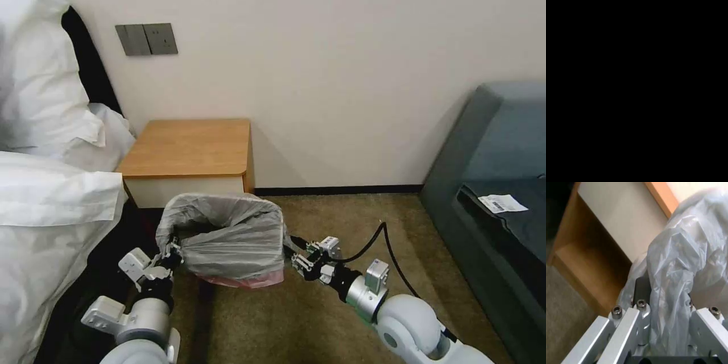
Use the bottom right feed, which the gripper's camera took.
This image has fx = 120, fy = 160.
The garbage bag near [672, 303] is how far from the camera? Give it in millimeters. 93 millimeters
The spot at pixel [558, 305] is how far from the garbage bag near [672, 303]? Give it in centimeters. 48.7 centimeters
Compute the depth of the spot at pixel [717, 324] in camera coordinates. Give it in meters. 0.071 meters
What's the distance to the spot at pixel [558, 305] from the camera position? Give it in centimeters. 46.4 centimeters
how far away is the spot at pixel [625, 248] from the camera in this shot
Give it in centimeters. 36.5 centimeters
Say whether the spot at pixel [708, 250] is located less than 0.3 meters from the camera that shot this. Yep
